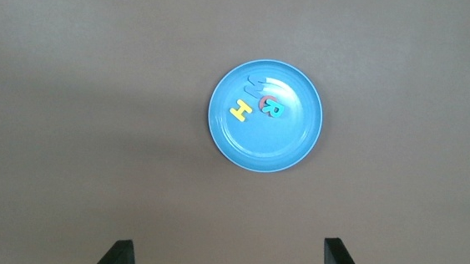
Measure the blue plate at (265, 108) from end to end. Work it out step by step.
Real size ≈ 19.6 cm
Edges: (265, 59), (265, 171)
Size in pixels = 171 - 59 = 112 px
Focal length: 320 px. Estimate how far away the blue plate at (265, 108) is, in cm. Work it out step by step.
Depth = focal length × real size / size in pixels = 320 × 19.6 / 112 = 56.0 cm
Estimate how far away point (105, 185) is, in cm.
61.8
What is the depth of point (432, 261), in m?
0.611
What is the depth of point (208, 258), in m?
0.630
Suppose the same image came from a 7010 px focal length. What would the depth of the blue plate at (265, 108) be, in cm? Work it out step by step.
Depth = focal length × real size / size in pixels = 7010 × 19.6 / 112 = 1226.8 cm
